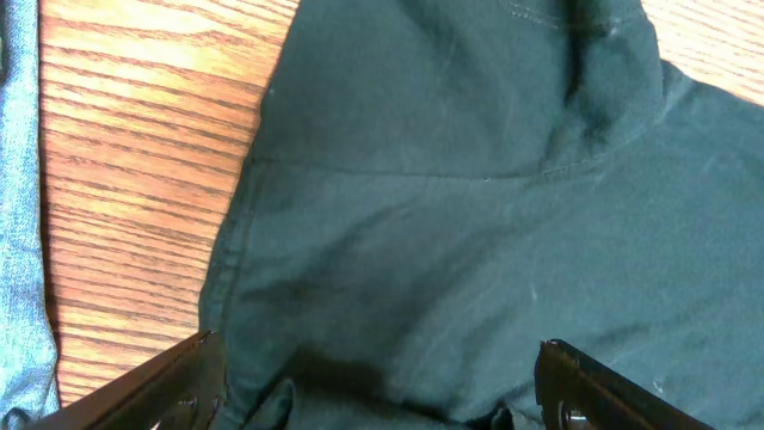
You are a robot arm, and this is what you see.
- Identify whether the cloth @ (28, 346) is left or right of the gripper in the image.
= left
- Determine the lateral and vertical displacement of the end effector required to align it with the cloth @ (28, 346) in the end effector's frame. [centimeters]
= left: 13.6 and down: 3.9
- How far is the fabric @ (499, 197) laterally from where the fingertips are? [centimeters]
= right: 5.2
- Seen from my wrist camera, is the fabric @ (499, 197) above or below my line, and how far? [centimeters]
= up: 0.4
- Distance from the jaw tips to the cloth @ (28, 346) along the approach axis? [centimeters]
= 4.0
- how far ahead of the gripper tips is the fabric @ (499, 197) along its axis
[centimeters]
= 8.7
